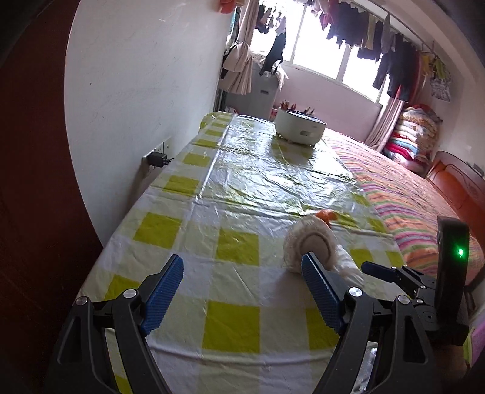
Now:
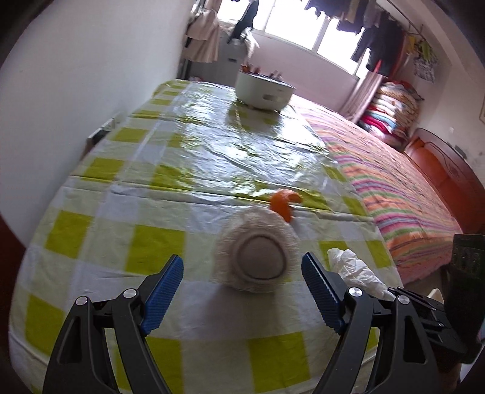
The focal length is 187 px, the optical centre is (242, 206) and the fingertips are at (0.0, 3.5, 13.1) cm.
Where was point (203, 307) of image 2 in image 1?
[274, 284]
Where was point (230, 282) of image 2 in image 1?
[294, 266]
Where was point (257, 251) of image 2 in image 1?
[313, 244]
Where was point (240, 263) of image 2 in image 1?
[302, 252]
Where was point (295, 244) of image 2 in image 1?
[336, 243]
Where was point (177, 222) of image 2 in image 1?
[251, 228]
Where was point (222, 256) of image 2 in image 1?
[289, 248]
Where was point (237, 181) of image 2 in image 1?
[289, 203]
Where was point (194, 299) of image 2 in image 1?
[267, 279]
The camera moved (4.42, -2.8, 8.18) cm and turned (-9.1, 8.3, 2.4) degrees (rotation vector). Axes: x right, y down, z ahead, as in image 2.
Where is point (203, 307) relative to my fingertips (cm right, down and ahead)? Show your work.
Same point in image 1: (274, 284)
Lens distortion: large, but it has little effect on this depth
With the camera's turn undone = (274, 284) rotated by (9.1, -8.3, -2.4) degrees = (248, 249)
Shift in y = 249 − 307 = -58 px
Pixels from centre = 249 − 206 = 43 px
Depth = (focal length × move down − pixels from centre × move ahead) / shift = (187 × (-2.8) − 43 × 8.18) / (-58) = (-523.6 − 351.74) / (-58) = -875.34 / (-58) = 15.1 cm
Right of the camera ≈ -3.5 cm
Down from the camera ≈ 9.3 cm
From the fingertips = (right, down, depth) − fingertips = (-3.5, 9.3, 15.1) − (0.0, 3.5, 13.1) = (-3.5, 5.8, 2.0) cm
Would closing now pinch that exact spot? no
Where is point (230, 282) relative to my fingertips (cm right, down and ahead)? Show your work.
Same point in image 1: (294, 266)
Lens distortion: small
With the camera's turn undone = (294, 266) rotated by (9.1, -8.3, -2.4) degrees = (266, 232)
Shift in y = 232 − 282 = -50 px
Pixels from centre = 232 − 206 = 26 px
Depth = (focal length × move down − pixels from centre × move ahead) / shift = (187 × (-2.8) − 26 × 8.18) / (-50) = (-523.6 − 212.68) / (-50) = -736.28 / (-50) = 14.7 cm
Right of the camera ≈ -1.0 cm
Down from the camera ≈ 6.4 cm
From the fingertips = (right, down, depth) − fingertips = (-1.0, 6.4, 14.7) − (0.0, 3.5, 13.1) = (-1.0, 2.9, 1.6) cm
Would closing now pinch that exact spot? no
